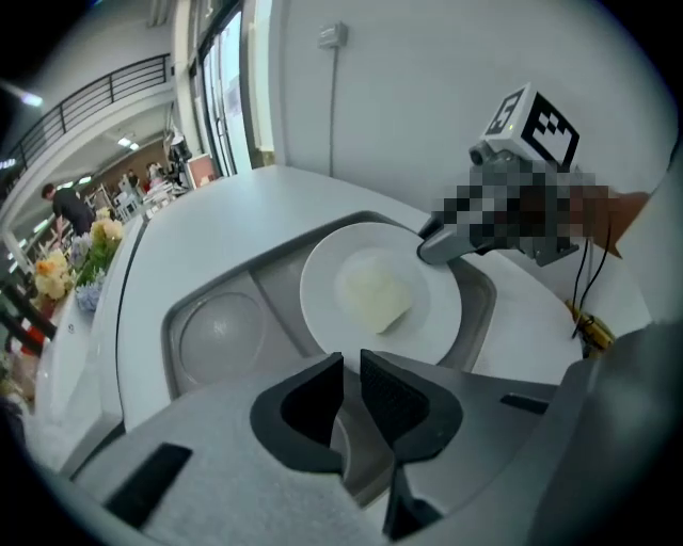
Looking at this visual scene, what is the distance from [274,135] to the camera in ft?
1.99

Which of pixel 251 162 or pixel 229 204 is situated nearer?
pixel 229 204

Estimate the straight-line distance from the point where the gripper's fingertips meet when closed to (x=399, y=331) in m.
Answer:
0.05

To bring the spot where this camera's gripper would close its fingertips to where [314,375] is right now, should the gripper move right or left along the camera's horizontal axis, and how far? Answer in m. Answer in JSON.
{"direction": "left", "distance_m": 0.024}

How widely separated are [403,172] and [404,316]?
1.566ft

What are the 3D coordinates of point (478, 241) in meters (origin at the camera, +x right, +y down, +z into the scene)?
(0.120, -0.028, 0.119)

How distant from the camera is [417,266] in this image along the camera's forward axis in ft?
0.53

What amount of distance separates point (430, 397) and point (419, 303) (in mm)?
109

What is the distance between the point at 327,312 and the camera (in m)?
0.14

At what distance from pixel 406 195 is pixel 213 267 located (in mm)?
535

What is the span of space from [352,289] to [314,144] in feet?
2.25

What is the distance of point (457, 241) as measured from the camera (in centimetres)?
13.2

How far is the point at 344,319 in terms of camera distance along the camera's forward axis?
13.7cm

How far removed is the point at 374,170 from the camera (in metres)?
0.49

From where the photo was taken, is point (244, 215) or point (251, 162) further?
point (251, 162)

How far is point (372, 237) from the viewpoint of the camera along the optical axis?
0.17 m

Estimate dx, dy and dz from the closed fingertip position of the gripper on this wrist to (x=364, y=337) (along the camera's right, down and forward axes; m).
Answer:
(0.009, 0.004, 0.024)

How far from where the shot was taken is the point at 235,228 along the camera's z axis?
0.27 m

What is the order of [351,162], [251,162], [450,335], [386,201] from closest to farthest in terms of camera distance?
[450,335], [386,201], [351,162], [251,162]

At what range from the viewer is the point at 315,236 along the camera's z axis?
215 millimetres

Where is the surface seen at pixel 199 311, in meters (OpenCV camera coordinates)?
(-0.158, 0.043, 0.137)

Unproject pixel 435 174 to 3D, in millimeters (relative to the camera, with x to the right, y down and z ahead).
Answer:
(262, -284, 388)

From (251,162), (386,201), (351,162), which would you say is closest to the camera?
(386,201)

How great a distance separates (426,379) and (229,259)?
263 mm

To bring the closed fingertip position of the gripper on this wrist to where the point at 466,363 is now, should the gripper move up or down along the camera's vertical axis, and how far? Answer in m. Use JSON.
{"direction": "down", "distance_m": 0.037}

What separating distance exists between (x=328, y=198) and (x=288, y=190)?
0.437 ft

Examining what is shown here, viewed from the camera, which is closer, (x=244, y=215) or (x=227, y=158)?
(x=244, y=215)
